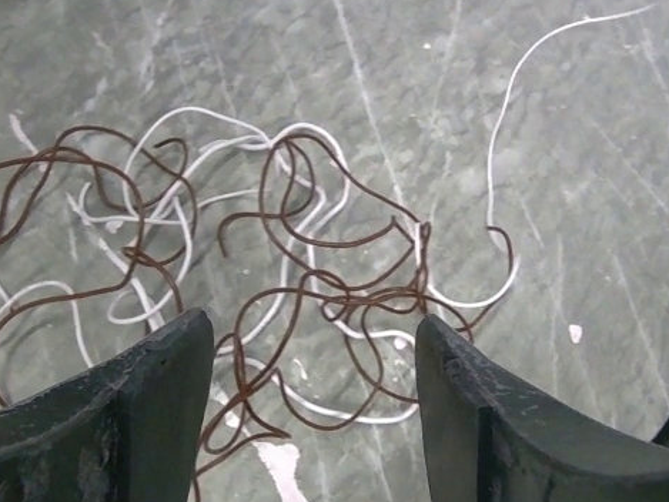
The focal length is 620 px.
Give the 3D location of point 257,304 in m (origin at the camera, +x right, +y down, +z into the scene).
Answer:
(-0.034, 0.024, 0.278)

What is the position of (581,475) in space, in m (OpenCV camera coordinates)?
(0.020, 0.018, 0.049)

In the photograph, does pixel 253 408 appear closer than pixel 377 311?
Yes

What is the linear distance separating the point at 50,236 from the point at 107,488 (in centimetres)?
19.8

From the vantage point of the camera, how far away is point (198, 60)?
30.0 cm

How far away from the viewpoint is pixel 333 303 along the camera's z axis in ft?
0.954

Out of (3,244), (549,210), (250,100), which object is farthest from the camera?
(549,210)

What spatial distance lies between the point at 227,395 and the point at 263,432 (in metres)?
0.022

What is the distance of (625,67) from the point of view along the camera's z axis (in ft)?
1.343

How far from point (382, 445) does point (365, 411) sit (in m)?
0.017

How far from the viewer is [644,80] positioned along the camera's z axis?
1.352 ft

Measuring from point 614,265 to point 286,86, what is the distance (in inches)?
8.45

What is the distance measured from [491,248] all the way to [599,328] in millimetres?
79

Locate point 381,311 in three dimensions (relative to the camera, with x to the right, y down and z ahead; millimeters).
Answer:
(23, 29, 298)

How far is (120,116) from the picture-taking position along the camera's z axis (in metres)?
0.279

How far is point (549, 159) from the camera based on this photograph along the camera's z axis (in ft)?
1.192

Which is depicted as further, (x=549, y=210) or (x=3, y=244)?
(x=549, y=210)

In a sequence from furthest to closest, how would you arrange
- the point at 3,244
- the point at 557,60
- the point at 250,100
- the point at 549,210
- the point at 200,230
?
the point at 557,60 → the point at 549,210 → the point at 250,100 → the point at 200,230 → the point at 3,244

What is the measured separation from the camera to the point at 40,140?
26.4 cm

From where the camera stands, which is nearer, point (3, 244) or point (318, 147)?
point (3, 244)

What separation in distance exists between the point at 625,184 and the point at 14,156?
1.107 feet

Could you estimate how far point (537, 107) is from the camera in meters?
0.371

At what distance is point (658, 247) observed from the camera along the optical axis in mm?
375
